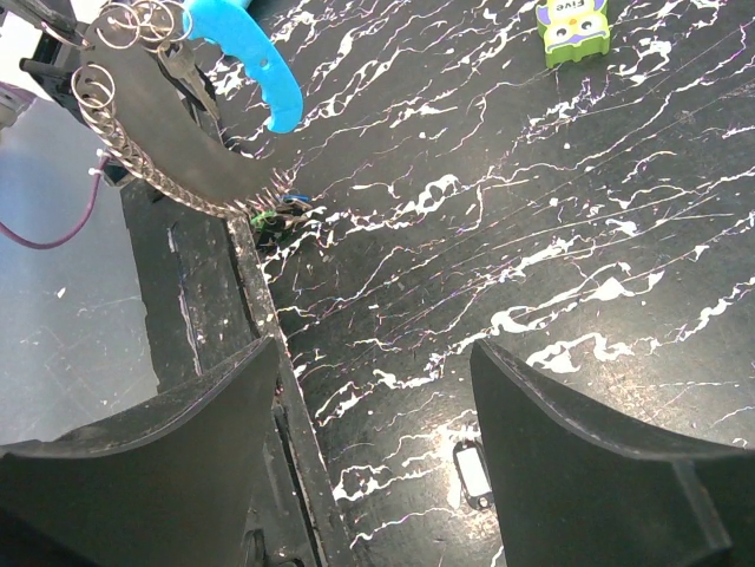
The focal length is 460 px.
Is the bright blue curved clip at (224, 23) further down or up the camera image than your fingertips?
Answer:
The bright blue curved clip at (224, 23) is further up in the camera image.
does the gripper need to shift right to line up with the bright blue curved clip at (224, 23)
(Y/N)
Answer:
N
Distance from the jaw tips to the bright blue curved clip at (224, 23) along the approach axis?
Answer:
Estimated 8.4 in.
